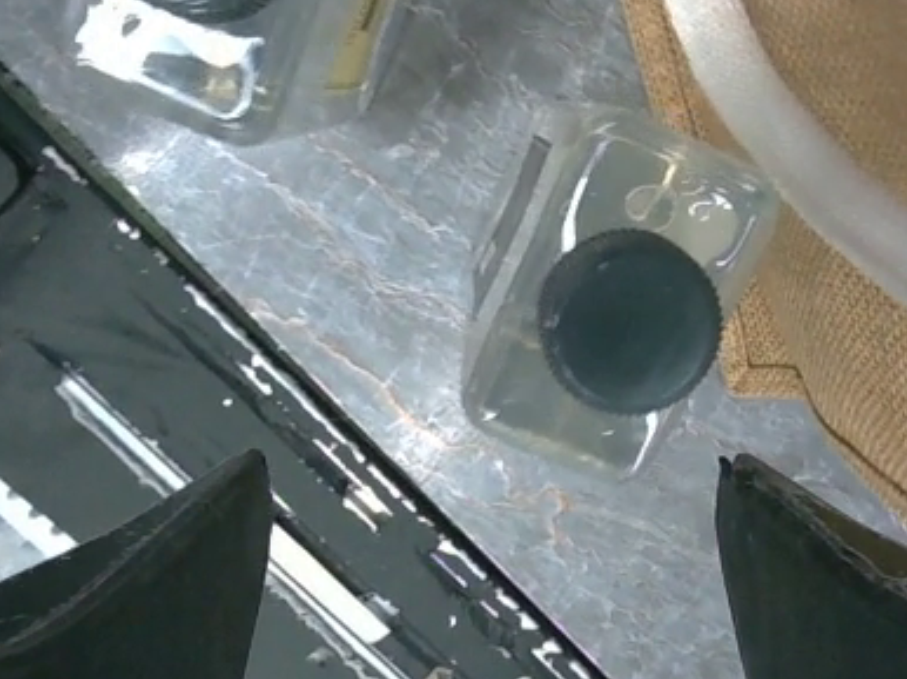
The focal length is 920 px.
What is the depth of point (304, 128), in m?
0.22
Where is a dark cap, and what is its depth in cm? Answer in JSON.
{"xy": [630, 311], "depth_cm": 17.4}
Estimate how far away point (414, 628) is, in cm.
39.5
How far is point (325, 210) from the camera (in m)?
0.34
